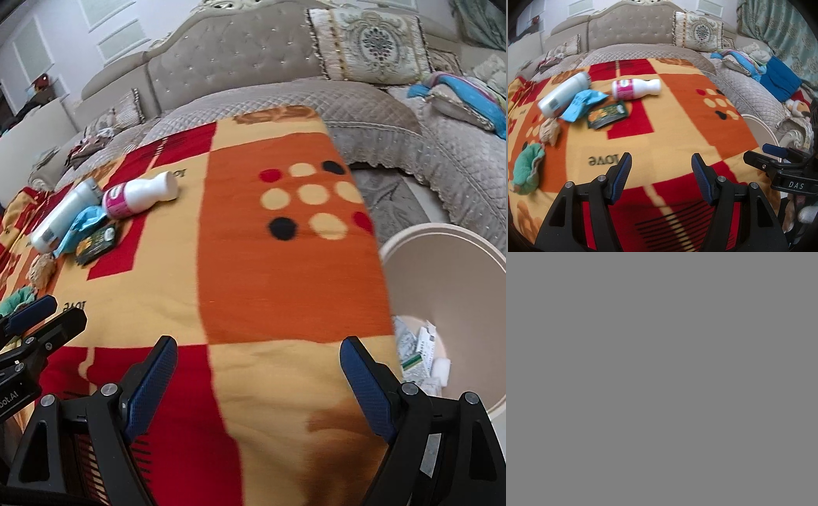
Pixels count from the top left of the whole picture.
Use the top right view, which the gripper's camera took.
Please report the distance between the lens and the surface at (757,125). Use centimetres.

Roughly 39.7 centimetres.

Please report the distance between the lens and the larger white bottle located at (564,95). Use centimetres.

Roughly 21.3 centimetres.

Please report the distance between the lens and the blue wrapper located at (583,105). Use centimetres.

Roughly 21.1 centimetres.

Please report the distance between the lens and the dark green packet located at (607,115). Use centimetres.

Roughly 21.4 centimetres.

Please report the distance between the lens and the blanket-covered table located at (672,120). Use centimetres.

Roughly 24.2 centimetres.

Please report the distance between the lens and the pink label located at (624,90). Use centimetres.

Roughly 24.0 centimetres.

